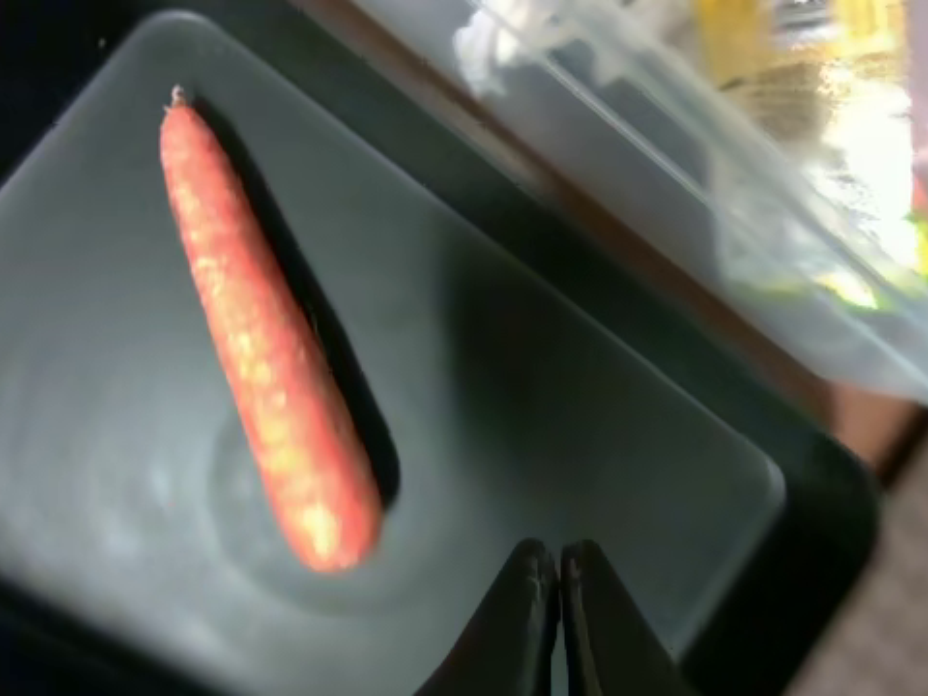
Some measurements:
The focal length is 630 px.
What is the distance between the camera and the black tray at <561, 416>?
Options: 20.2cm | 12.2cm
20.2cm
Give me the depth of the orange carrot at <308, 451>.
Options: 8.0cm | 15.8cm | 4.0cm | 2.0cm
15.8cm
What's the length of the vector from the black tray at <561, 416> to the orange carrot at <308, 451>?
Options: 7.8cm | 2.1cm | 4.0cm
7.8cm
